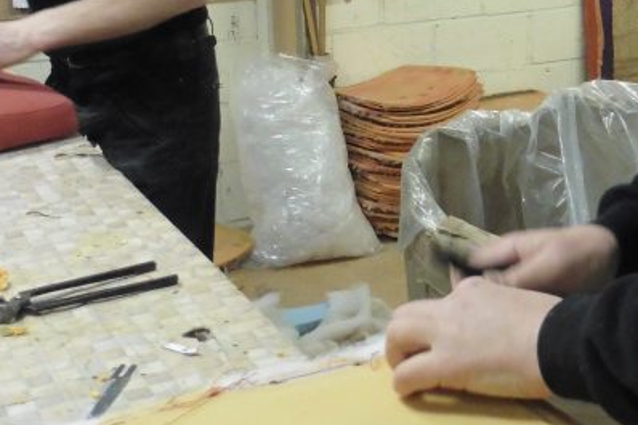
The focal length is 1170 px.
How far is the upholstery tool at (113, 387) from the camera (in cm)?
100.9
